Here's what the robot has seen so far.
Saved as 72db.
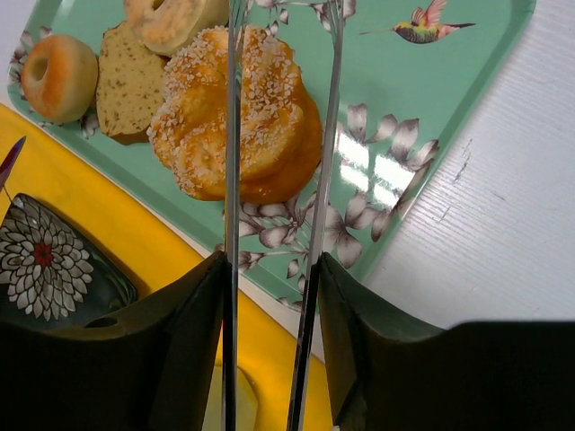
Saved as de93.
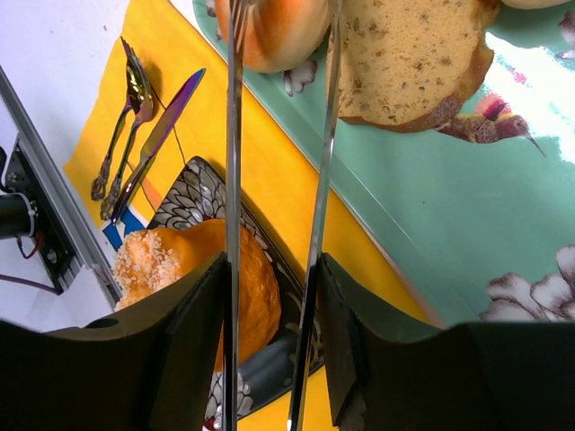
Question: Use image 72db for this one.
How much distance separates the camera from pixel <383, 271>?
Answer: 276 mm or so.

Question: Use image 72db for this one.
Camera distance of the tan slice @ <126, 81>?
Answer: Approximately 327 mm.

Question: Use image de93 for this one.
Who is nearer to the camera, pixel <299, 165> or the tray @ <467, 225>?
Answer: Looks like the tray @ <467, 225>.

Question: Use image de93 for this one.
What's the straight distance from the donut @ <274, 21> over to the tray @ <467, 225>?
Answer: My estimate is 161 mm.

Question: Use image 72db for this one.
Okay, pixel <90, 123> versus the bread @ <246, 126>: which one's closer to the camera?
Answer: the bread @ <246, 126>

